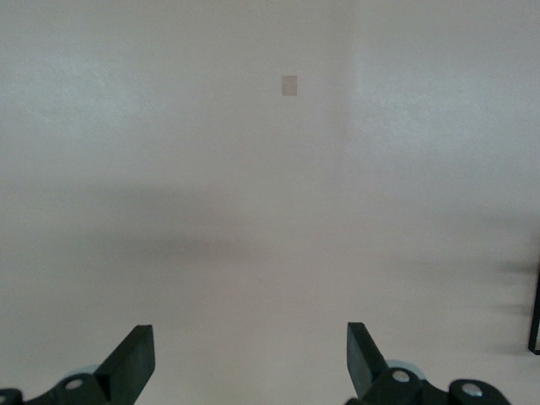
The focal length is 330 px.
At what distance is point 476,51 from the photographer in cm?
48.9

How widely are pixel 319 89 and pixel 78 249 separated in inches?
19.17

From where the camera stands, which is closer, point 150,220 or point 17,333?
point 150,220

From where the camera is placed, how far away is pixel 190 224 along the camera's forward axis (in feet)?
1.809

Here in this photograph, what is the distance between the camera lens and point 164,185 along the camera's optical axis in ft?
1.774

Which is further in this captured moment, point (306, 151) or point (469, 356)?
point (469, 356)

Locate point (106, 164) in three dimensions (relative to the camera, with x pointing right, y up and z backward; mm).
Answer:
(-274, 70, -537)

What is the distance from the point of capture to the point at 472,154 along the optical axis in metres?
0.516

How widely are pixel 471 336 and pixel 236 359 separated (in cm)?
41.9

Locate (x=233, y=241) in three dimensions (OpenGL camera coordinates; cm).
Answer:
(-6.7, -6.0, -55.4)

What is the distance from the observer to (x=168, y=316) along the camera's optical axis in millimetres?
583

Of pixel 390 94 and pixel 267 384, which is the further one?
pixel 267 384

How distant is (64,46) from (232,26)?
10.46 inches

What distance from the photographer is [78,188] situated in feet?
1.792

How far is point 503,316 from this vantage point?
0.563 metres

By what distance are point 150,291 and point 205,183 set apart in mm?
218

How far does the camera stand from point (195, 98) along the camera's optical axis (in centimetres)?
51.4

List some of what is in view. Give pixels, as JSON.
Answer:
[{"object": "thin black bar", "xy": [537, 313]}]
